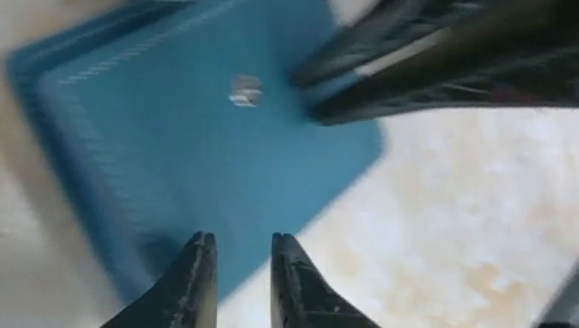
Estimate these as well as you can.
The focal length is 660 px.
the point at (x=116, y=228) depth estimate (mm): 150
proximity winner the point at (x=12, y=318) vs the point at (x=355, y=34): point at (x=12, y=318)
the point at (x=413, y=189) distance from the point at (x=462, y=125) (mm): 50
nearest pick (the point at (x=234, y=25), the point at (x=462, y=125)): point at (x=234, y=25)
